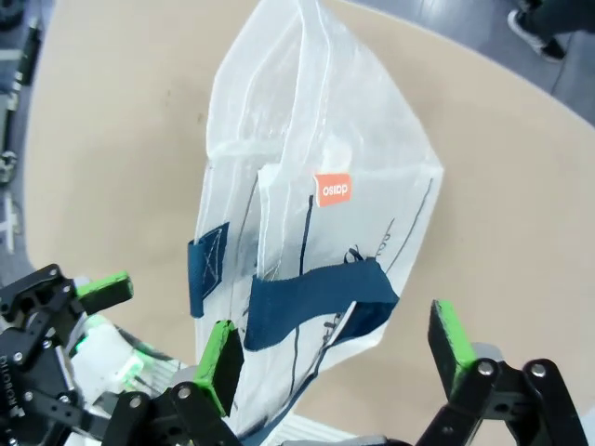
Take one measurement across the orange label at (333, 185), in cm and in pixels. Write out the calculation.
Physical size ~ 1.7 cm
Edges: (333, 174), (334, 204)
Size in the image = sqrt((334 - 333)**2 + (204 - 174)**2) = 30 px
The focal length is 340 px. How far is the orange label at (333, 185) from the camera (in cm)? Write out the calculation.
Distance = focal length * physical size / size in the image = 340 * 1.7 / 30 = 19.3 cm
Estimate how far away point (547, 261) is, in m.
0.35
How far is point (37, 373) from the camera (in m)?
0.13
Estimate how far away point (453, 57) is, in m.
0.31
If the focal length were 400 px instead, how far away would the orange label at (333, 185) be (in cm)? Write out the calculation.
Distance = focal length * physical size / size in the image = 400 * 1.7 / 30 = 22.7 cm
